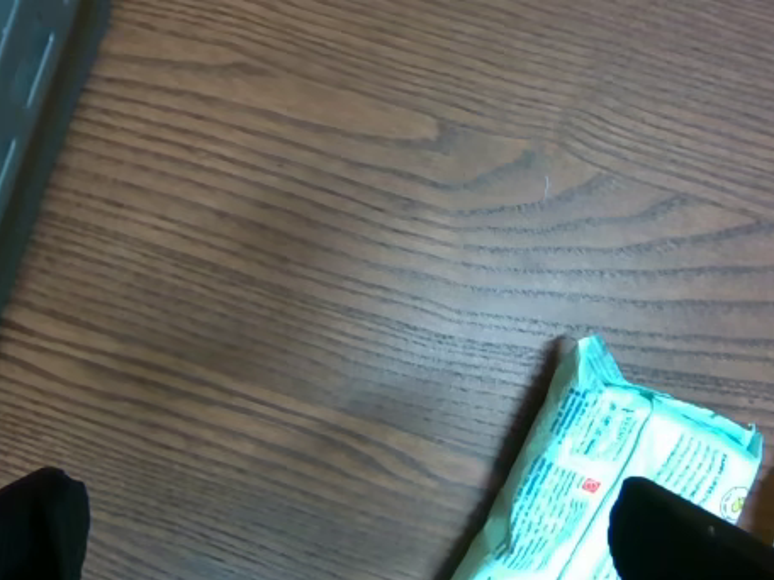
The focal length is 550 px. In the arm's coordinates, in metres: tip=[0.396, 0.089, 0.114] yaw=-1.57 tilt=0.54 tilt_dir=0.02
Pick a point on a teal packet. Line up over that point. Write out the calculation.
Teal packet: at (615, 431)
Going straight down, the gripper lands at: (344, 420)
Offset right in the image ≈ 0.091 m
Offset up in the image ≈ 0.001 m
Image right, in the arm's axes = (cos(yaw), sin(yaw)) = (cos(-1.57), sin(-1.57)) = (0.001, -1.000)
Image up, in the arm's axes = (-sin(yaw), cos(yaw)) = (1.000, 0.001)
Move = offset right × image right + offset up × image up = 0.091 × (0.001, -1.000) + 0.001 × (1.000, 0.001) = (0.001, -0.091) m
Goal = tip + move = (0.396, 0.089) + (0.001, -0.091) = (0.397, -0.002) m
Length of the move = √(0.001² + (-0.091)²) = 0.091 m
Lined up already (within 0.02 m)? 0.091 ≥ 0.02, so no
